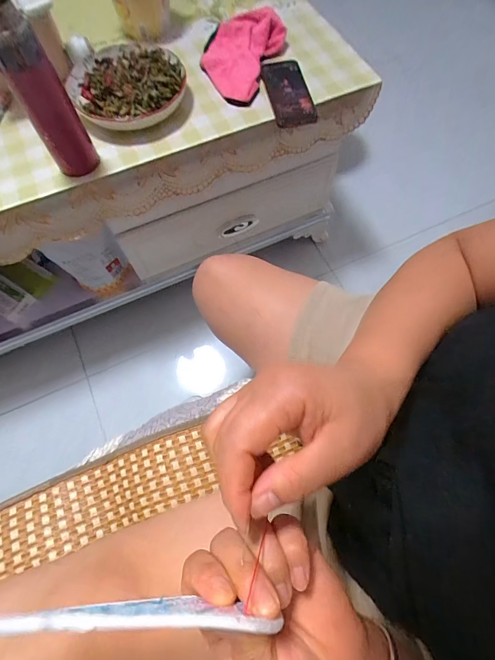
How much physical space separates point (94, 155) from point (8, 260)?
25.4 centimetres

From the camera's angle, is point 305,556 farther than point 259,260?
No

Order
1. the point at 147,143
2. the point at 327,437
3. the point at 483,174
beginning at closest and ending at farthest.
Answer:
the point at 327,437 < the point at 147,143 < the point at 483,174

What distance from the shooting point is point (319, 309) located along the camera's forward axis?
453mm

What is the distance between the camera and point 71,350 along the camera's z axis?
0.958 metres

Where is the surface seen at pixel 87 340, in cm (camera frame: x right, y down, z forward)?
(-45.8, 3.0, 96.4)

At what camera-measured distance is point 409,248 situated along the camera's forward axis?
115.3 cm

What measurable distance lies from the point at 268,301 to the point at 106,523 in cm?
38.4

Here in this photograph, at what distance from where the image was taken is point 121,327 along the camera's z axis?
1.002 m

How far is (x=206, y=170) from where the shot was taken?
2.178 feet

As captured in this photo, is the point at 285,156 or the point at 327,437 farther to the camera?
the point at 285,156

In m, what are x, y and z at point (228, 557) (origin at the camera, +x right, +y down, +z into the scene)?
(-0.010, 0.124, 0.184)

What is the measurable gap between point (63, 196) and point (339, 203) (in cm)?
75.9

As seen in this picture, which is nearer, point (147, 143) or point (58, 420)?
point (147, 143)

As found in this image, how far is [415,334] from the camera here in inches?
10.33

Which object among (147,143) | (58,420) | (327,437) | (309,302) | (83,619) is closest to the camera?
(83,619)

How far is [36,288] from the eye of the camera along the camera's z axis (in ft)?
2.901

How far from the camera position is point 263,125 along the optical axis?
63.5 cm

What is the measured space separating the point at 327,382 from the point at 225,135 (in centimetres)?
59.2

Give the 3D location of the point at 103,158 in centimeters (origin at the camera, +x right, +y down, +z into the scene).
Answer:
(-25.1, -29.9, 58.8)

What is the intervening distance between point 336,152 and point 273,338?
1.870ft

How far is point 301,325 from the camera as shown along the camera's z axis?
1.484ft

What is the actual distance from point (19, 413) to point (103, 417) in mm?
237
